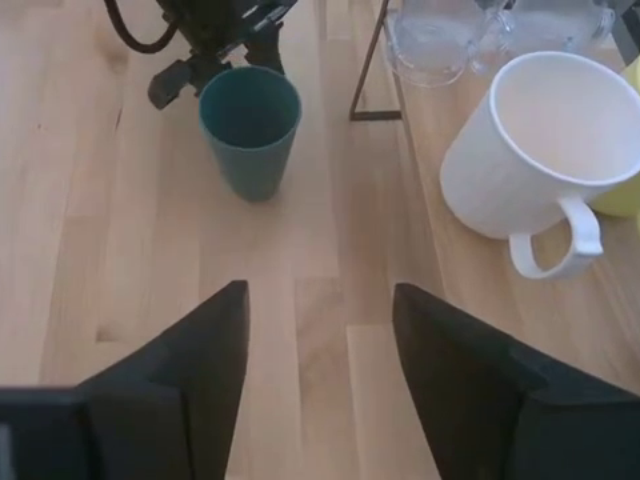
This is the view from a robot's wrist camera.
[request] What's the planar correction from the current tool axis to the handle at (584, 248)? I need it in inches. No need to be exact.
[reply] The alignment correction needed for the handle at (584, 248) in the tool frame is 5 in right and 1 in down.
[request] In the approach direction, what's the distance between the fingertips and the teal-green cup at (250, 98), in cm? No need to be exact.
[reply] Along the tool axis, the teal-green cup at (250, 98) sits beyond the tool tip by 32 cm.
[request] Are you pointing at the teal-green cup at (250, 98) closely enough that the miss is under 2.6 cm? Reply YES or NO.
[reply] NO
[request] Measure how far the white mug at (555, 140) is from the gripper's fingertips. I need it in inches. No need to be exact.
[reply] Straight-line range from the fingertips to the white mug at (555, 140): 9 in.
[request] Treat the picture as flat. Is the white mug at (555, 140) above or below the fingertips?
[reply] The white mug at (555, 140) appears above the fingertips in the picture.
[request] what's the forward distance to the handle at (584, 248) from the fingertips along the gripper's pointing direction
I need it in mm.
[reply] The remaining forward travel before the fingers are even with the handle at (584, 248) is 102 mm.
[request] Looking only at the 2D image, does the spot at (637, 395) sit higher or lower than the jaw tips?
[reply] The spot at (637, 395) is lower in the 2D image.
